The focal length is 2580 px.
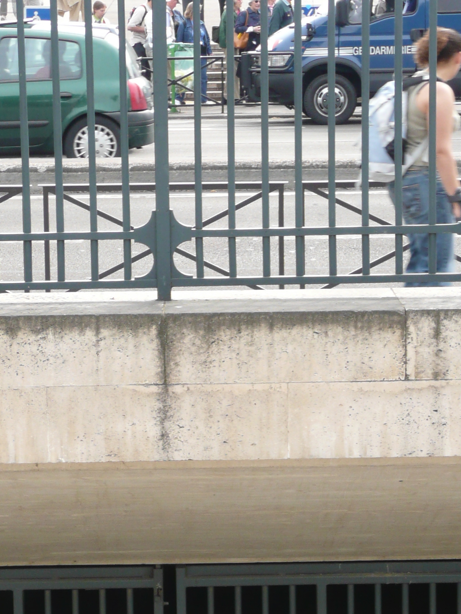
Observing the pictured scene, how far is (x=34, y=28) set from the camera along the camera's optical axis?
1851cm

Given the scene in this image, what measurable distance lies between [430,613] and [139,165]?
49.2 ft

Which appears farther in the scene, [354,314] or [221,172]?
[221,172]

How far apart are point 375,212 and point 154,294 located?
1022cm

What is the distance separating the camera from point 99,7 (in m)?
15.4

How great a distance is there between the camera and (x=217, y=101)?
38.4 metres

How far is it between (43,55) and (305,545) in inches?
485

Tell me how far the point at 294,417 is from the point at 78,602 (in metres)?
13.2

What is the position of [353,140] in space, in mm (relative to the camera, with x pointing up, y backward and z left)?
(1857, -28848, -1369)

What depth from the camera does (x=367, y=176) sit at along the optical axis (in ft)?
32.5

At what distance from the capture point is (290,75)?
32.3 m

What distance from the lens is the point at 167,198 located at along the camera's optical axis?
9.33 m

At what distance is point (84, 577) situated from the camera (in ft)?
42.7

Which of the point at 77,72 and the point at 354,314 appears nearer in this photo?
the point at 354,314

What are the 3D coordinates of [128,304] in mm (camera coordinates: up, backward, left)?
(10, -9401, 370)

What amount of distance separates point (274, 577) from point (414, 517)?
2036mm

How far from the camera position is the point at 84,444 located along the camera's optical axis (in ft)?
30.4

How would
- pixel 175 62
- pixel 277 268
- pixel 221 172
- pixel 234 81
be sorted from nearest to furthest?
pixel 234 81, pixel 277 268, pixel 221 172, pixel 175 62

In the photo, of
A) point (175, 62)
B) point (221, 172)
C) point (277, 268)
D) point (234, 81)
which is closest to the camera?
point (234, 81)

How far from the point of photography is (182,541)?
12391 mm

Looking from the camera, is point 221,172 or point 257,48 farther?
point 257,48

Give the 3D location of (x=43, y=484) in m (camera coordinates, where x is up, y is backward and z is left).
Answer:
(-0.69, -10.02, 0.73)

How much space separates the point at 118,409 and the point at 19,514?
1.99 meters
